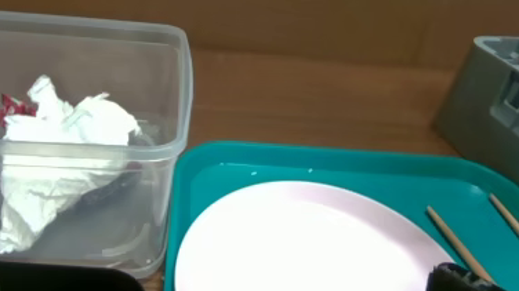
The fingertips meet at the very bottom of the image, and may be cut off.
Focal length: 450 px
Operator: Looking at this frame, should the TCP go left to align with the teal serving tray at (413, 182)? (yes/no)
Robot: No
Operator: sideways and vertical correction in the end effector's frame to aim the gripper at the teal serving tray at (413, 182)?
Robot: Right: 18.0 centimeters, down: 15.3 centimeters
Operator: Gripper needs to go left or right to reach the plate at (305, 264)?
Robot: Right
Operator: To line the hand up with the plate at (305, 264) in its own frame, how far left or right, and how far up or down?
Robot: Right: 6.3 centimeters, down: 14.7 centimeters
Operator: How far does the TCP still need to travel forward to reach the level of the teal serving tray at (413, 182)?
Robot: 26.7 centimeters
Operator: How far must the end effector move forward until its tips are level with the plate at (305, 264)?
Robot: 16.0 centimeters
